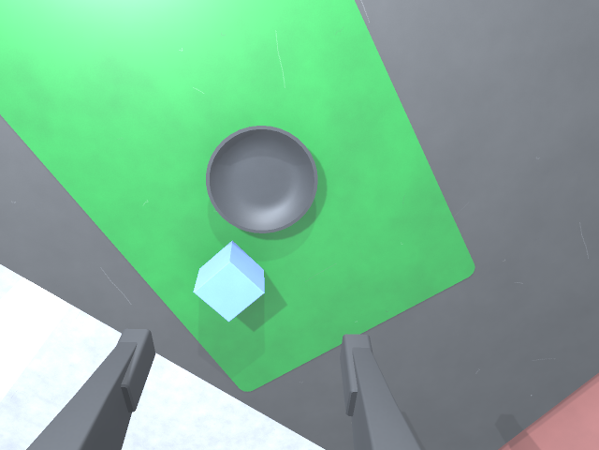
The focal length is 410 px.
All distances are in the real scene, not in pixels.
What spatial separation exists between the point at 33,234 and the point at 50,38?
0.171 metres

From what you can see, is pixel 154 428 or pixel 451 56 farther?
pixel 154 428

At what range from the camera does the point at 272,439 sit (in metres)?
1.481

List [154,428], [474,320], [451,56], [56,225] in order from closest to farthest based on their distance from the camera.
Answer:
[451,56]
[56,225]
[474,320]
[154,428]

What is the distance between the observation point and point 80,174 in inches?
14.14

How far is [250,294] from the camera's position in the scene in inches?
14.56

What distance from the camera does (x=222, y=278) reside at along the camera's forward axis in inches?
14.21

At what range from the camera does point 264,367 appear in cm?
45.9

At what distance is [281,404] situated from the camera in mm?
483

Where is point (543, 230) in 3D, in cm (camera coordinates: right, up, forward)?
(25.1, -0.5, 42.6)

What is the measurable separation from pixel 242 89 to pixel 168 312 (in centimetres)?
23.3

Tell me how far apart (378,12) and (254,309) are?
11.69 inches

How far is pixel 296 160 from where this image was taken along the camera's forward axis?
0.365 meters

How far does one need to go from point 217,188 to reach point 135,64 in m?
0.118

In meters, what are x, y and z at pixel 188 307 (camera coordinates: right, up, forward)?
(-0.113, -0.084, 0.420)

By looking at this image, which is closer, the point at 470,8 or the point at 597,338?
the point at 470,8

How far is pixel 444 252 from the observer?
16.66 inches
